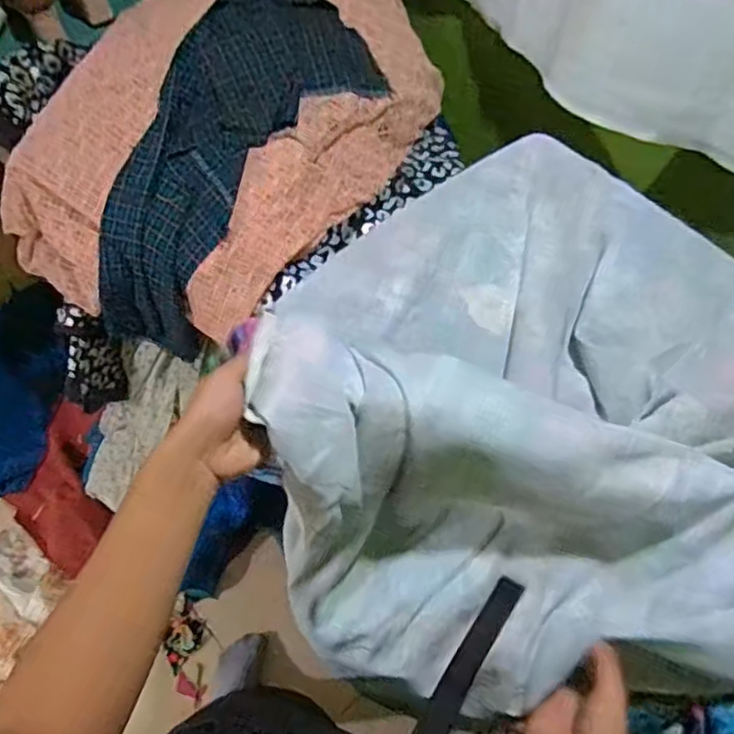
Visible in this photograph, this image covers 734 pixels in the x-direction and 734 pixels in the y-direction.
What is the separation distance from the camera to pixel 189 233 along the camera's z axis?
930 millimetres

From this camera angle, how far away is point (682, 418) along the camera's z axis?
662 mm

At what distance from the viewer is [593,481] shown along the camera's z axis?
504mm

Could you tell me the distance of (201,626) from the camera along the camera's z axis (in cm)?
123.6

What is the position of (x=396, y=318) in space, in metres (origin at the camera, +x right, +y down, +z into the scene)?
(0.032, -0.050, 0.750)

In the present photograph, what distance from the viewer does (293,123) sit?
3.177 feet

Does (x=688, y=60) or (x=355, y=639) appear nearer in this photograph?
(x=355, y=639)

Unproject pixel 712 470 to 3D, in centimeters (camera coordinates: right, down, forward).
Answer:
(27.6, 8.6, 52.6)

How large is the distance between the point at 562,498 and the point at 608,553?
0.09 metres

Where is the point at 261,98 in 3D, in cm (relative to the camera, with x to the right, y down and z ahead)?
(-15.4, -37.5, 97.0)

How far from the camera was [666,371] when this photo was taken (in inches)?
28.68

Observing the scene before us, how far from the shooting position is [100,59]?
102.8 cm

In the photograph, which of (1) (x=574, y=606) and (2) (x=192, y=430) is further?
(1) (x=574, y=606)

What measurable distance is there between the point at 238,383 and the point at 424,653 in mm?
310

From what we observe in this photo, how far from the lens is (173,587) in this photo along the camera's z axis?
405mm

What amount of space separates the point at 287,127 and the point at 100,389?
1.786 ft

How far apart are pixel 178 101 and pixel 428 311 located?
50.8 cm

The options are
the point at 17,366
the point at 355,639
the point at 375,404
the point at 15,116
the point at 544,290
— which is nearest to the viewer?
the point at 375,404

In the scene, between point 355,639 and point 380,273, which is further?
point 380,273

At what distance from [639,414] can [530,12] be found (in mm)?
772

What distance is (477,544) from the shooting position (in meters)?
0.57

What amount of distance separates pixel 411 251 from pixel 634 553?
42.4 centimetres

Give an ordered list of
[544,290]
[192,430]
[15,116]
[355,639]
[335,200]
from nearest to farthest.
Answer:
[192,430]
[355,639]
[544,290]
[335,200]
[15,116]
